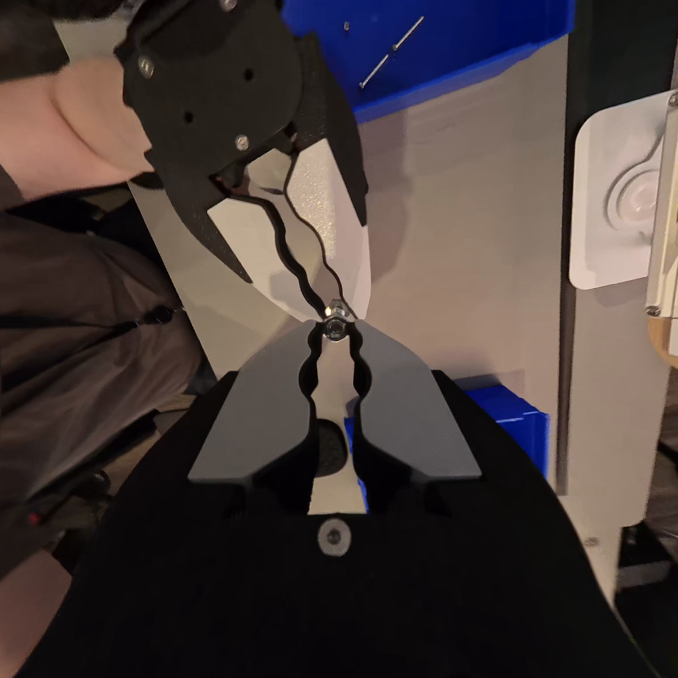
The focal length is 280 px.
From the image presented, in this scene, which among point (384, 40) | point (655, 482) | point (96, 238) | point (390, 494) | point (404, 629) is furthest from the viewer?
point (655, 482)

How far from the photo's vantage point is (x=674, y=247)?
276mm

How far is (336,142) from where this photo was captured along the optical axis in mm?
124

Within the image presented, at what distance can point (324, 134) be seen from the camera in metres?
0.123

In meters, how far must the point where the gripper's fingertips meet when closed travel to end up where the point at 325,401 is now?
0.392

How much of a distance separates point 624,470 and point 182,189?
2.740 ft

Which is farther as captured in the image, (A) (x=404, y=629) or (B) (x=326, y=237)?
(B) (x=326, y=237)

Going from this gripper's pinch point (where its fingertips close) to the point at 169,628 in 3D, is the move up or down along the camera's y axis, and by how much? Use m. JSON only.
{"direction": "down", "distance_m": 0.048}

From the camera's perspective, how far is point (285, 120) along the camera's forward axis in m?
0.118

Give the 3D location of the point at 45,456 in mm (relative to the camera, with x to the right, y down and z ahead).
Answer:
(-348, 139, 337)

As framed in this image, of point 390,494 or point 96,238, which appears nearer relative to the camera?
point 390,494

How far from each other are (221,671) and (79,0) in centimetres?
13.0

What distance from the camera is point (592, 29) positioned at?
0.324 metres

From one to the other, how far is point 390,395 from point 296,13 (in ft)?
1.499

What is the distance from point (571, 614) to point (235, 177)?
0.557 feet

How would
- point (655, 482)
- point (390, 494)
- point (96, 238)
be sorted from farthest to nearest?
point (655, 482) > point (96, 238) > point (390, 494)

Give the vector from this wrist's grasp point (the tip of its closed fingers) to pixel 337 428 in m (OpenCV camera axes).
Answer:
(-0.001, 0.174, 0.386)

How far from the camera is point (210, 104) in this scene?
0.382 feet

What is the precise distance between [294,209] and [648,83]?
504mm

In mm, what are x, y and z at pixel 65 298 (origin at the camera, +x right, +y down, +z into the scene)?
(-353, -52, 366)

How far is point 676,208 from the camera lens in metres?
0.267

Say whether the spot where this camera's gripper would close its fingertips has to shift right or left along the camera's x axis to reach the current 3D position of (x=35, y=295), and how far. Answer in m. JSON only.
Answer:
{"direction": "left", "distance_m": 0.359}

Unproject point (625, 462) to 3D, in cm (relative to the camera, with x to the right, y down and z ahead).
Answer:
(55.8, 24.1, 55.4)

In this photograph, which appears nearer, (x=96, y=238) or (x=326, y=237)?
(x=326, y=237)

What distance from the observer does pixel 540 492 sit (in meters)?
0.061

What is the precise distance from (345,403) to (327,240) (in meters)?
0.411

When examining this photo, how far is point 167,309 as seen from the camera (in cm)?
50.0
